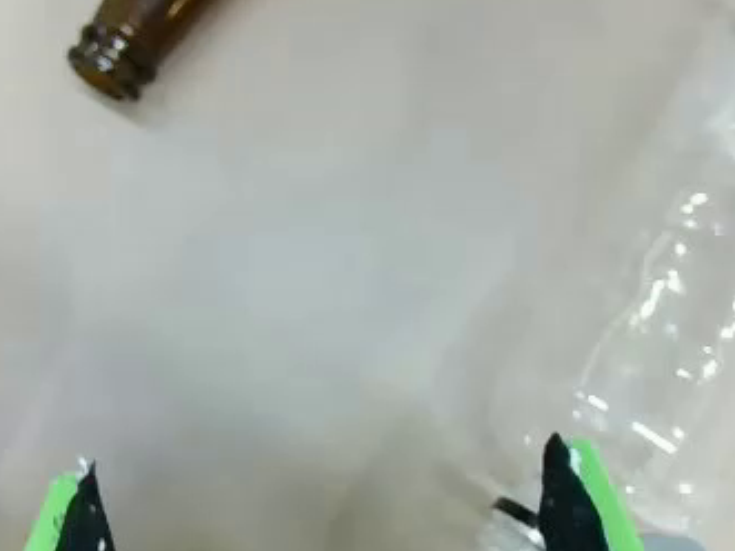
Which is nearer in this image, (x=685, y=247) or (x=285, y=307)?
(x=285, y=307)

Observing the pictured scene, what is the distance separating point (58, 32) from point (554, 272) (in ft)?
0.607

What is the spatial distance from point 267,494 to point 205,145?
0.112m

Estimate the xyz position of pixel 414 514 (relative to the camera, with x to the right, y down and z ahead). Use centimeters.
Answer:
(1.6, 7.7, 25.4)

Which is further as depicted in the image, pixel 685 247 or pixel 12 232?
pixel 685 247

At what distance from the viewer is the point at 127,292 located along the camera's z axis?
0.796 feet

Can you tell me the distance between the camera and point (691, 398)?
28.0 centimetres

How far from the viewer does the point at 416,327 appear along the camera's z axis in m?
0.261

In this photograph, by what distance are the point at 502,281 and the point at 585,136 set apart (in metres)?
0.062

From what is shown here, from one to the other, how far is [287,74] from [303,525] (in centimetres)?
14.6

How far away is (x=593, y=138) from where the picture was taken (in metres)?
0.282

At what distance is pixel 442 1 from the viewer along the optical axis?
27.5cm

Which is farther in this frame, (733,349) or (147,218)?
(733,349)

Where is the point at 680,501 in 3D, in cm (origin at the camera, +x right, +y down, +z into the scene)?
(11.6, 8.1, 27.5)

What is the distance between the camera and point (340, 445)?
25.1 centimetres

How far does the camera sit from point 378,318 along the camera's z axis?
10.17 inches

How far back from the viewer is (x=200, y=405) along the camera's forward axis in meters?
0.244

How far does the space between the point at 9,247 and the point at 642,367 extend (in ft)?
0.713

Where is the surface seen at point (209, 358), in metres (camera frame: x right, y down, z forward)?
(-0.048, 0.026, 0.246)

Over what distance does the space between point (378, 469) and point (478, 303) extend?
6.3 cm

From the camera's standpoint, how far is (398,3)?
0.891ft
